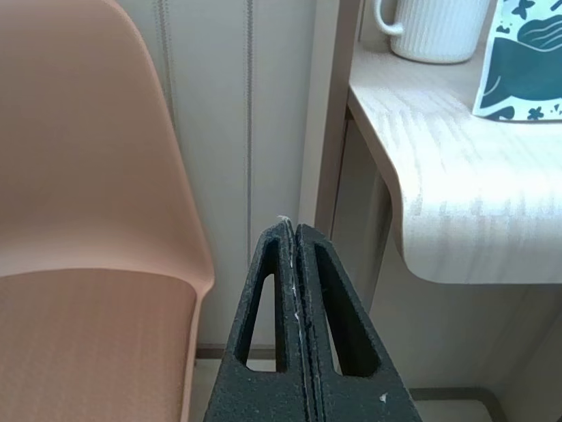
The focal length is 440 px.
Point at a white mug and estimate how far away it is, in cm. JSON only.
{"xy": [434, 31], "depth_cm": 44.5}
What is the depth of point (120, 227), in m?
0.614
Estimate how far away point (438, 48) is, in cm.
44.5
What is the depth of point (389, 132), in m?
0.328
